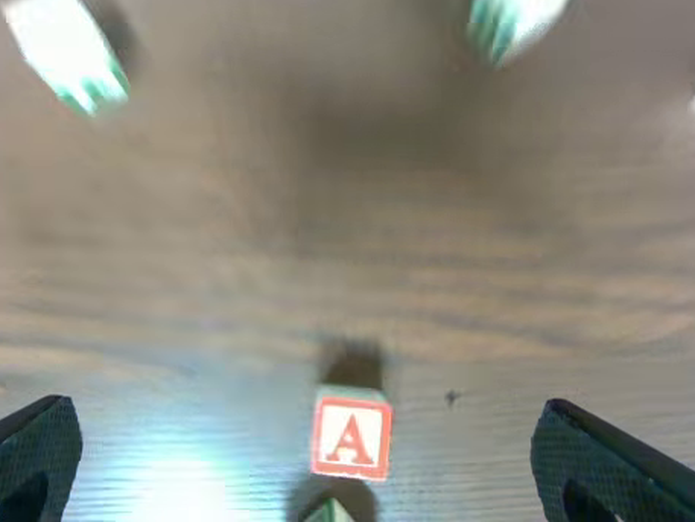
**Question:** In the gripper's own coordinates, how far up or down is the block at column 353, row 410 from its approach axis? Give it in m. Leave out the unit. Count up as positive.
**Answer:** -0.08

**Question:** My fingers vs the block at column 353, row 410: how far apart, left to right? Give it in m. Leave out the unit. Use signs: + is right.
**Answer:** +0.02

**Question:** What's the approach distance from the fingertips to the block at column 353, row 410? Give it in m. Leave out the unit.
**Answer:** 0.08

